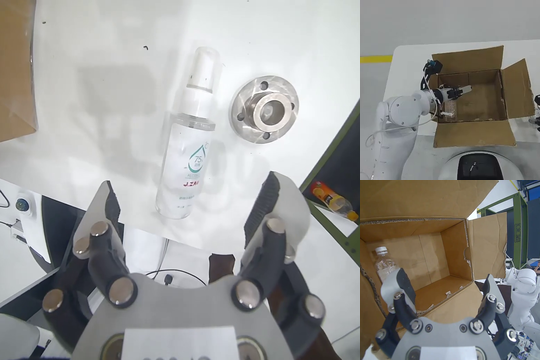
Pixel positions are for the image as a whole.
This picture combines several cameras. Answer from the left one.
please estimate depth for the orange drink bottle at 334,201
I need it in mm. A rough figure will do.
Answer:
598
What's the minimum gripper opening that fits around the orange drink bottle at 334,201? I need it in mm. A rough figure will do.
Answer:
65
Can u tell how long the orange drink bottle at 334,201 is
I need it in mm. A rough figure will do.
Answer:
201
